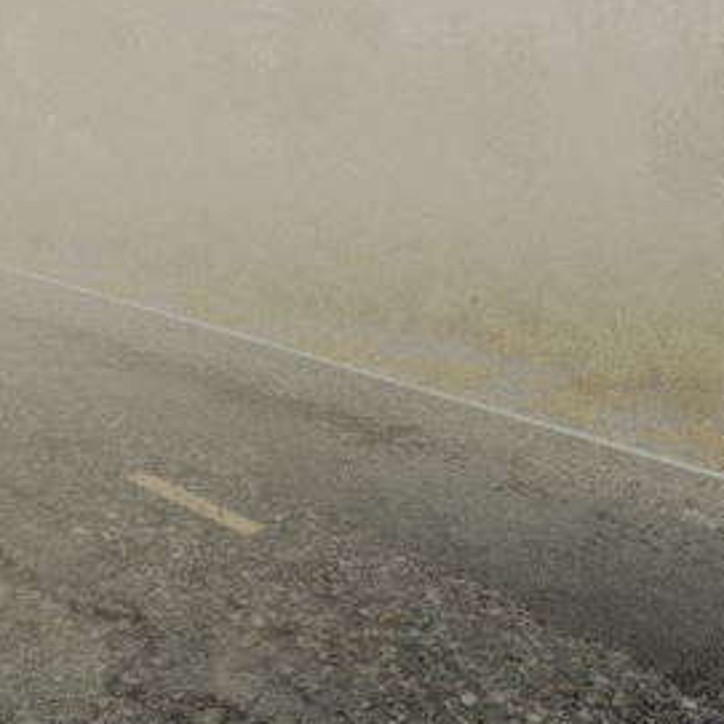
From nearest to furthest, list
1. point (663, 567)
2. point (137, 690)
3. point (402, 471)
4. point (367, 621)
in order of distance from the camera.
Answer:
point (137, 690) → point (367, 621) → point (663, 567) → point (402, 471)

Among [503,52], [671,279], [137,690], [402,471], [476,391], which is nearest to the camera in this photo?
[137,690]

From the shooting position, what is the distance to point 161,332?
38.8ft

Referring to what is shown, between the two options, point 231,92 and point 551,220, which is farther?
point 231,92

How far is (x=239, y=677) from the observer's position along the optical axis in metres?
4.66

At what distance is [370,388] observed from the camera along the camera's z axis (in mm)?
9702

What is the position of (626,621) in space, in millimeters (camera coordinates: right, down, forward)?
(1650, 1616, 4996)

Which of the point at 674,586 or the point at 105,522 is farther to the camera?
the point at 105,522

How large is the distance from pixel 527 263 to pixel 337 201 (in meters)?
10.3

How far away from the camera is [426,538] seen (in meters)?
6.12

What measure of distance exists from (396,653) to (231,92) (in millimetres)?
27555

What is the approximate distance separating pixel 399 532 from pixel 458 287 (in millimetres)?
9404

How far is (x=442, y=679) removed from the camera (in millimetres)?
4526

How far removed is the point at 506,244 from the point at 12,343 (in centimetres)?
1098

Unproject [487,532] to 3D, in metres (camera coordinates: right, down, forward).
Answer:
(0.94, 1.28, 6.19)

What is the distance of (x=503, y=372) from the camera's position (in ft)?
35.8

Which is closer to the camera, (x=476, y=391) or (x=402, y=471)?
(x=402, y=471)

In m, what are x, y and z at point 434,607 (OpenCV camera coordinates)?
(0.45, 1.55, 5.22)

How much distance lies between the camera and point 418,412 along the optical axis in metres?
8.90

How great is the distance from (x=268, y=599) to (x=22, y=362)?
235 inches

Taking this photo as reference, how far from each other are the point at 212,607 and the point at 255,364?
17.5ft

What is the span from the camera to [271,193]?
26.5m

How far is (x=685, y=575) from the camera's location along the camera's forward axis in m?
5.52
